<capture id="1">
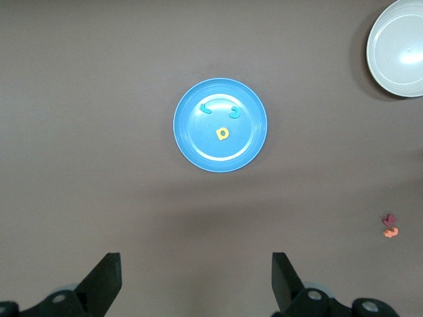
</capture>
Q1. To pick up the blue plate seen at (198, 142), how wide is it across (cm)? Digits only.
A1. 20.1

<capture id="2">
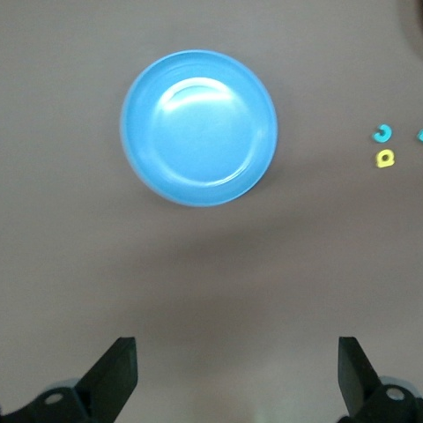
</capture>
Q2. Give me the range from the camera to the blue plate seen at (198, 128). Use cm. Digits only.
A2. 46.1

